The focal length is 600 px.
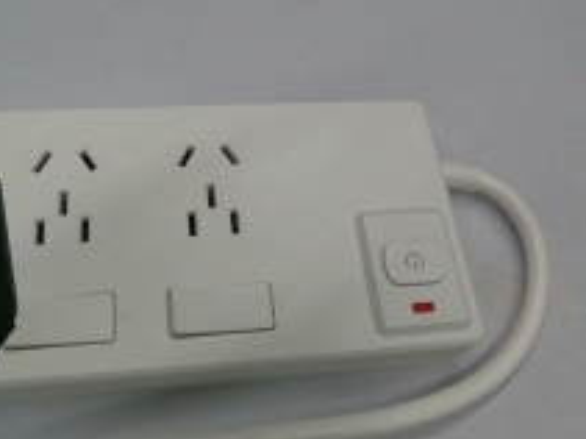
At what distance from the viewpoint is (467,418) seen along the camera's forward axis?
192mm

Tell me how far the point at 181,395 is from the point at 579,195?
16.2 cm

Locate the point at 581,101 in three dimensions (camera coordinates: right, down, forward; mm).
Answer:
(119, -49, 252)

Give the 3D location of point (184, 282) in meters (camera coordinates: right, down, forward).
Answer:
(-0.031, 0.018, 0.171)

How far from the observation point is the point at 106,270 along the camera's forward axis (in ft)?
0.557

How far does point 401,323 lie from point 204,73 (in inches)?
4.86

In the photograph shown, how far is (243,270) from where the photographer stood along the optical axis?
17.6 centimetres

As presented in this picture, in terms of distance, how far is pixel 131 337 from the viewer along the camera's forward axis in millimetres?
163

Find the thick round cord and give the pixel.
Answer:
[465, 393]

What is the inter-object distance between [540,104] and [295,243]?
131 millimetres

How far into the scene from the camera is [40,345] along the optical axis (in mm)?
158

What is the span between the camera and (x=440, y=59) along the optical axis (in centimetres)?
25.1

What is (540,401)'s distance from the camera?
198mm

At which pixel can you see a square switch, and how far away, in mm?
(412, 265), 181 mm

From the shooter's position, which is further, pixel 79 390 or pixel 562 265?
pixel 562 265

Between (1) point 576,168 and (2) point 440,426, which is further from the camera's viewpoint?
(1) point 576,168

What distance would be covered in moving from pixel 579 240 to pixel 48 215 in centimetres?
18.3

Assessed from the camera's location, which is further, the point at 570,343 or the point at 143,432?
the point at 570,343

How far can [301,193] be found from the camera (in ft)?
0.621
